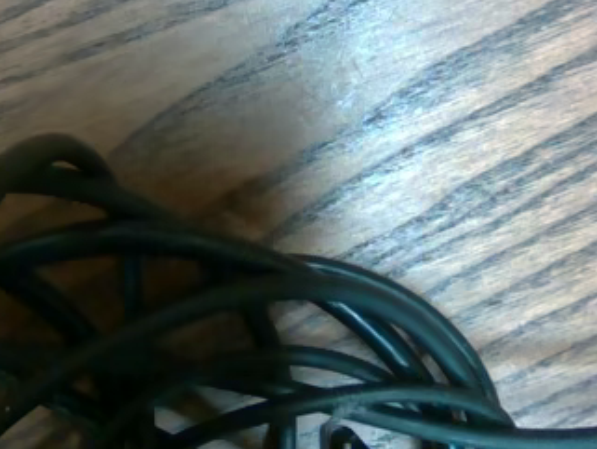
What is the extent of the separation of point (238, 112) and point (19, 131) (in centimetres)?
3.8

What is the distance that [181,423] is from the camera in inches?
4.27

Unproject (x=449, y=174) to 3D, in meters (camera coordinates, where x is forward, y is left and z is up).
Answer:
(0.110, -0.026, 0.009)

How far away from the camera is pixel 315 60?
10.5cm

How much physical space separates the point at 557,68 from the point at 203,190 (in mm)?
65

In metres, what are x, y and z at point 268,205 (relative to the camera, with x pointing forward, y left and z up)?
(0.108, 0.006, 0.003)

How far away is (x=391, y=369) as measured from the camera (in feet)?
0.35

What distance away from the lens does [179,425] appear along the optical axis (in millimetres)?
108

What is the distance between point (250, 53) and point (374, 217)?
0.04 metres

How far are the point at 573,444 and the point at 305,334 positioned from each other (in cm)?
5.3

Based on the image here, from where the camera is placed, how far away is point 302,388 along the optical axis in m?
0.10

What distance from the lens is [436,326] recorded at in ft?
0.35

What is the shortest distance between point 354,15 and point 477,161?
0.03m

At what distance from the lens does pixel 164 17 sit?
102 millimetres

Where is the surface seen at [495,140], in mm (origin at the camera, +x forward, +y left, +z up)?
(111, -35, 15)

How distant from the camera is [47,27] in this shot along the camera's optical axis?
0.327 ft

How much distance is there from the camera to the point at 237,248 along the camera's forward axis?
9.9cm
